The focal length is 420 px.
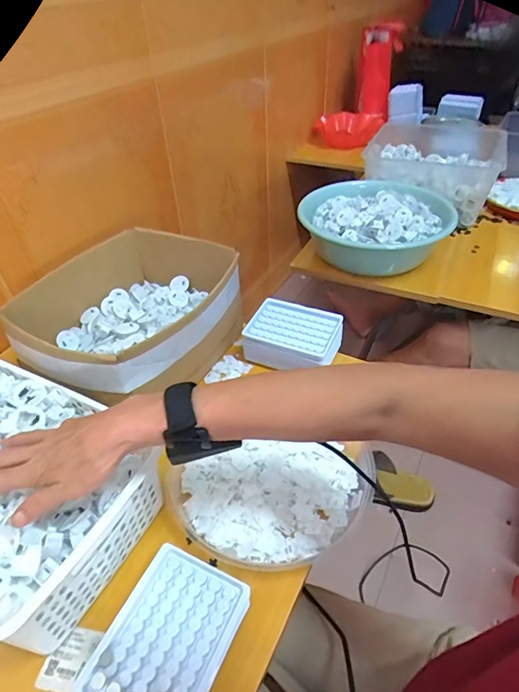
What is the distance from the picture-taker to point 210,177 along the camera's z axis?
111.4 centimetres

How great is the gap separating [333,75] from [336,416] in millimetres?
1256

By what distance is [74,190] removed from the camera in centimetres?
74.6

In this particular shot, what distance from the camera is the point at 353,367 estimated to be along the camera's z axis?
1.109 feet

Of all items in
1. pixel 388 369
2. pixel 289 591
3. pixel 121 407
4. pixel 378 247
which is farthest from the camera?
pixel 378 247

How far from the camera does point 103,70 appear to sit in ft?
2.35

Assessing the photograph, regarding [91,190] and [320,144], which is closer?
[91,190]

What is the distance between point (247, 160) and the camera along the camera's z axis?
1.19 m

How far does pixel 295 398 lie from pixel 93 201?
0.65 meters

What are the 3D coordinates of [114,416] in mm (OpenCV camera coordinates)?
(-120, 59, 352)

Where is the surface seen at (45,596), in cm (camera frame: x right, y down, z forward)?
(-17.0, 19.9, 33.6)

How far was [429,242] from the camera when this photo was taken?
0.77m

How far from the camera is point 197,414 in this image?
1.091ft

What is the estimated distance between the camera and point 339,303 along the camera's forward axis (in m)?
1.51

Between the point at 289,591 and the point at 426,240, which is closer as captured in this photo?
the point at 289,591

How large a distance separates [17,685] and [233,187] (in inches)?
42.79

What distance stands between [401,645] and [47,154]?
0.83m

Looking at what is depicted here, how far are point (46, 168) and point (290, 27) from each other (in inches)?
29.66

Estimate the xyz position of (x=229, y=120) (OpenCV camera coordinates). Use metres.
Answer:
(-0.077, -0.584, 1.099)

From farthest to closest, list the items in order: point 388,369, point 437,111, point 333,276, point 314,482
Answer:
1. point 437,111
2. point 333,276
3. point 314,482
4. point 388,369

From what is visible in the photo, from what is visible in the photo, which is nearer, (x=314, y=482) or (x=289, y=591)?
(x=289, y=591)

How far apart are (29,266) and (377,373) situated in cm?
63.7

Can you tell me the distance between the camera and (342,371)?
33.0 centimetres
